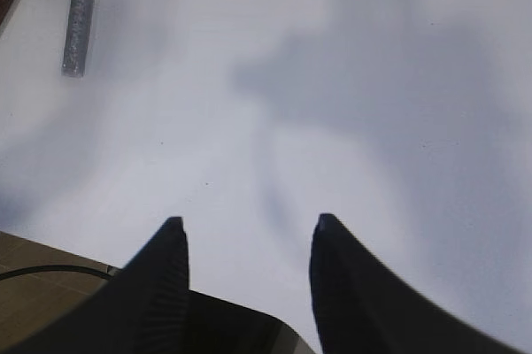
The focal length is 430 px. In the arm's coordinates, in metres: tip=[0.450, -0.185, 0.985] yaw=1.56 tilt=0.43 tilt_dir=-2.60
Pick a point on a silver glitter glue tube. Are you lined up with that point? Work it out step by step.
Silver glitter glue tube: at (76, 66)
Where the gripper would land: (305, 152)
Offset right in the image ~ -0.185 m
Offset up in the image ~ 0.065 m
Image right, in the arm's axes = (cos(yaw), sin(yaw)) = (cos(1.56), sin(1.56)) = (0.011, 1.000)
Image up, in the arm's axes = (-sin(yaw), cos(yaw)) = (-1.000, 0.011)
Move = offset right * image right + offset up * image up = -0.185 * (0.011, 1.000) + 0.065 * (-1.000, 0.011) = (-0.067, -0.184) m
New position = tip + move = (0.450, -0.185) + (-0.067, -0.184) = (0.383, -0.369) m
Distance to move = sqrt((-0.067)**2 + (-0.184)**2) = 0.196 m
Lined up (within 0.02 m)? 0.196 >= 0.02, so no
